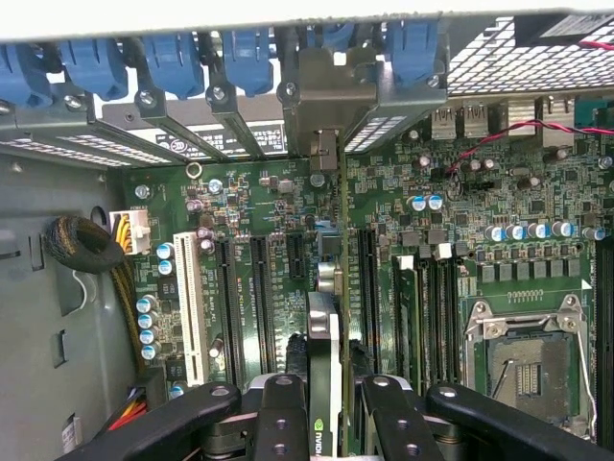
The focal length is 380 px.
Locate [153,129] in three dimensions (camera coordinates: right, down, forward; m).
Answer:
(-0.053, -0.037, 0.131)

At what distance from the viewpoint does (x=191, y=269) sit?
20.9cm

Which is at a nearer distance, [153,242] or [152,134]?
[152,134]

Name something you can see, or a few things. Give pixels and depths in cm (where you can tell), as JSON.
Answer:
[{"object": "gpu", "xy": [325, 331]}, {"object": "processor socket", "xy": [522, 355], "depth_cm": 22.7}, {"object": "motherboard", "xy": [248, 288], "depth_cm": 22.1}]

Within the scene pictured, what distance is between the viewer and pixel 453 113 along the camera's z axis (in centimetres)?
20.0

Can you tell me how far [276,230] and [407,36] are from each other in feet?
0.46

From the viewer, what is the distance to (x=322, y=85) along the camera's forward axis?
0.344 feet

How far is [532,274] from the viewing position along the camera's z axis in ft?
0.73

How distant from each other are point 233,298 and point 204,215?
51mm

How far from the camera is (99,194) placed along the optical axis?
20.0cm

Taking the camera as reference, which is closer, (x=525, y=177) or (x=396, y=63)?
(x=396, y=63)

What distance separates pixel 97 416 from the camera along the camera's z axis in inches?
7.25

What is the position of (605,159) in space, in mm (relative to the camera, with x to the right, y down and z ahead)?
(178, -44, 221)

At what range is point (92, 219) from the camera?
19.3cm

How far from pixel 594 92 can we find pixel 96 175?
0.26 metres

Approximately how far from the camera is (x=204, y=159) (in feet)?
0.69

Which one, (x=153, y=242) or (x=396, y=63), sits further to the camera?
(x=153, y=242)

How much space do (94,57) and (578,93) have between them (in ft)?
0.69
